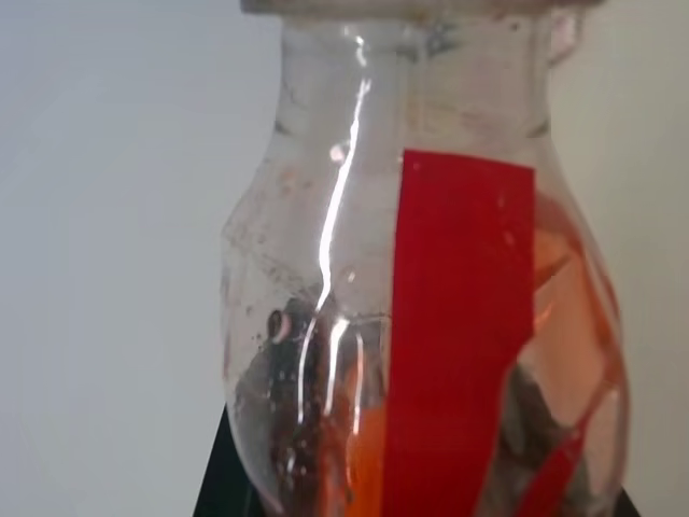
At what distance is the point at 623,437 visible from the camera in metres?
0.148

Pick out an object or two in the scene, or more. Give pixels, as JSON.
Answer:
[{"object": "bottle", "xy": [431, 323]}]
